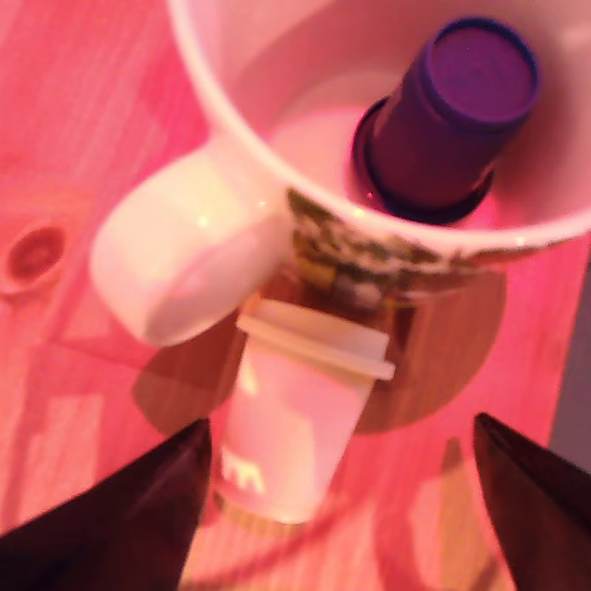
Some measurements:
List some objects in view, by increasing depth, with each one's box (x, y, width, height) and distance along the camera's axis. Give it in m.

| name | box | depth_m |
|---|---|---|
| dark purple cylinder | [354, 18, 185, 195] | 0.119 |
| small white cup | [217, 299, 177, 225] | 0.120 |

